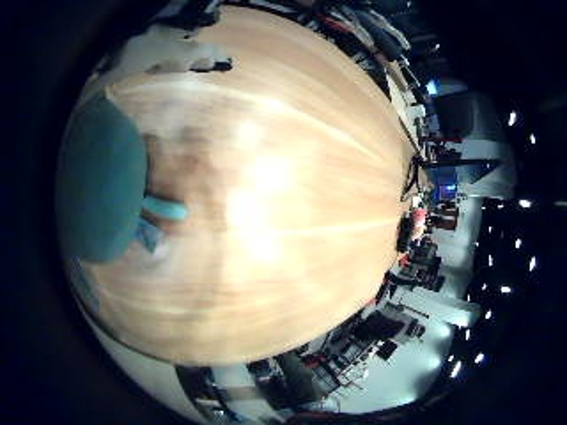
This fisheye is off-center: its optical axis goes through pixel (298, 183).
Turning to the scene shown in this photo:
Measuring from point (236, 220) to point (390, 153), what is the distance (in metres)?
0.427

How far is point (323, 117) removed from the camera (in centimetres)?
19.0

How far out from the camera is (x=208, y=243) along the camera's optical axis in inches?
4.84

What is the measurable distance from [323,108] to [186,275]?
300 mm

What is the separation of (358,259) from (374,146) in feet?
0.895

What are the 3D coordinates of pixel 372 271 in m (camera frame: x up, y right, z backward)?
(-0.240, 0.243, -0.333)

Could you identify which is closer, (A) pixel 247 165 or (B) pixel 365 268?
(A) pixel 247 165

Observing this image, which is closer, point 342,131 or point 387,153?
point 342,131

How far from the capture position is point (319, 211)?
198 mm

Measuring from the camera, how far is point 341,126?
0.694 ft

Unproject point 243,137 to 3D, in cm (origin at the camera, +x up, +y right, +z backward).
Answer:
(6.4, -5.7, -13.5)

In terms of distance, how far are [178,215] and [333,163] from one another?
0.217 meters

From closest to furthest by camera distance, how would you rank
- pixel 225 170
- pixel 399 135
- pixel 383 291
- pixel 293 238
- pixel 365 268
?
pixel 225 170
pixel 293 238
pixel 365 268
pixel 399 135
pixel 383 291

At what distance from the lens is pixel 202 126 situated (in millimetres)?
111

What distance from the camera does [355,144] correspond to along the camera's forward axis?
0.234 meters

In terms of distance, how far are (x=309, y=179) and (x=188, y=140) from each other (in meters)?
0.154

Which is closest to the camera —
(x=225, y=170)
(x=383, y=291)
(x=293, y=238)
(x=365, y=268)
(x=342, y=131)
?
(x=225, y=170)

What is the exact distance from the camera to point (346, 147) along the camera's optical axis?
0.221 metres

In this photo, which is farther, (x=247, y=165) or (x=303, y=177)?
(x=303, y=177)

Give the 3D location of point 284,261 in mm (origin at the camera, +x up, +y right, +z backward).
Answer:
(-94, -14, -173)

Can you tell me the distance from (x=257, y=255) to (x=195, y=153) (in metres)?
0.137

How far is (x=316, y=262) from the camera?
0.668 feet

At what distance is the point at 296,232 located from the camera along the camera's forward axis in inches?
7.08
